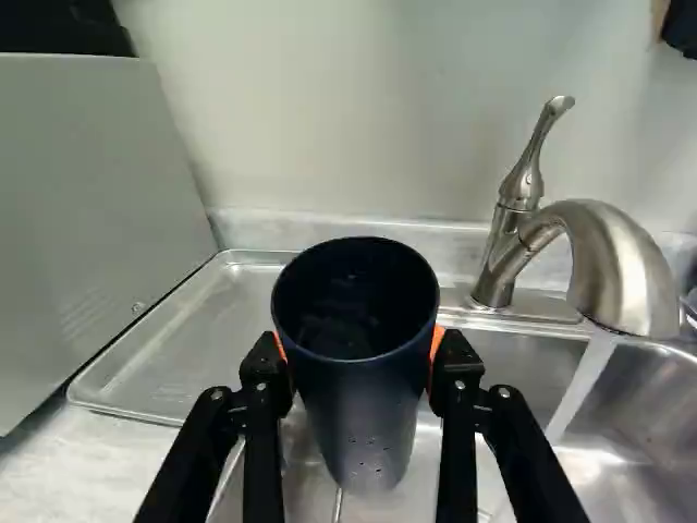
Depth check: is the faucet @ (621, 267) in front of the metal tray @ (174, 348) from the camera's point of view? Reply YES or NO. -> YES
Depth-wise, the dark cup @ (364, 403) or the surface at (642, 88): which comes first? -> dark cup @ (364, 403)
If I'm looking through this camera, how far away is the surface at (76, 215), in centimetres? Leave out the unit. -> 27.0
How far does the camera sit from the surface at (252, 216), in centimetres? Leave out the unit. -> 49.1
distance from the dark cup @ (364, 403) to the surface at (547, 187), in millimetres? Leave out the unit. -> 449
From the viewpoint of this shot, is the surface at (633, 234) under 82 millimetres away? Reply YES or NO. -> NO
